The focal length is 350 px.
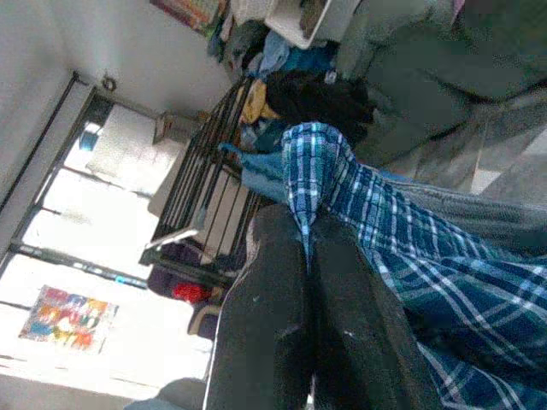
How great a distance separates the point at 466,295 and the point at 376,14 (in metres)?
1.064

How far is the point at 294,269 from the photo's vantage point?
2.62 inches

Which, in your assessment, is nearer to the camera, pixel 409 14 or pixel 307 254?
pixel 307 254

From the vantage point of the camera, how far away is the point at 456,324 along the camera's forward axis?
9.9 cm

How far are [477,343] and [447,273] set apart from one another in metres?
0.021

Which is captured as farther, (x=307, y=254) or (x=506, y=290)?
(x=506, y=290)

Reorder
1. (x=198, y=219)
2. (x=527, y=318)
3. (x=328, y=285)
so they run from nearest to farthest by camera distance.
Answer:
(x=328, y=285) < (x=527, y=318) < (x=198, y=219)

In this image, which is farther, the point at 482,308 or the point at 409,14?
the point at 409,14

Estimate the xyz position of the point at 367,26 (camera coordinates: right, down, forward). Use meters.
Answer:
(0.265, -0.522, 1.008)

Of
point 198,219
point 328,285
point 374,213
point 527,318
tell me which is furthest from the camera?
point 198,219

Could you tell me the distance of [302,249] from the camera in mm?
74

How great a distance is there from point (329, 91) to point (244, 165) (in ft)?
0.986

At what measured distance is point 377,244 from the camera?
4.58 inches

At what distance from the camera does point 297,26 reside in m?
1.272

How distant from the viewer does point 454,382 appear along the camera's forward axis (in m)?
0.093

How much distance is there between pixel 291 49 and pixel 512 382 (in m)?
1.349

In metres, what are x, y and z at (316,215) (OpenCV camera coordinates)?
(0.010, 0.003, 0.087)

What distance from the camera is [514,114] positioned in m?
1.080

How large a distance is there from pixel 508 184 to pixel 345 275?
1.159 meters

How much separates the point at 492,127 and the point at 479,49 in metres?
0.325

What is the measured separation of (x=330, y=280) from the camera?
0.065m

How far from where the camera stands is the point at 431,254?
0.122 meters

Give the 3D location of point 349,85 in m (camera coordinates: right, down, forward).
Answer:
(0.189, -0.308, 0.897)
